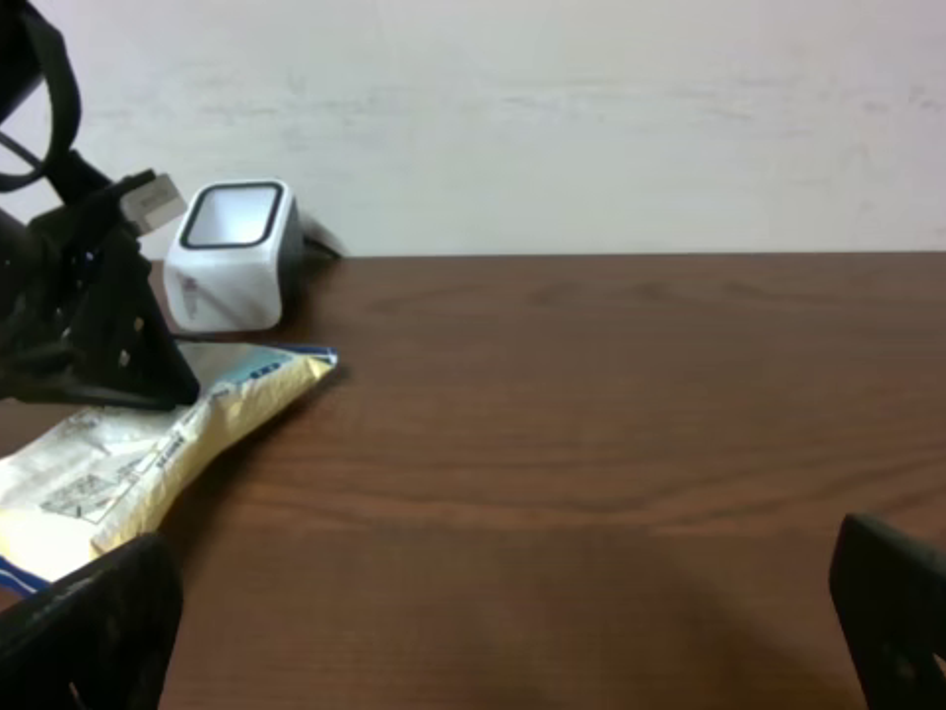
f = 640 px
Q: Find the left/right offset of the long packet at x=14, y=519 relative to the tips of the gripper. Roughly is fine.
A: From here, 22cm left.
Q: Say the depth of the long packet at x=14, y=519. Roughly is fine.
A: Somewhere near 29cm.
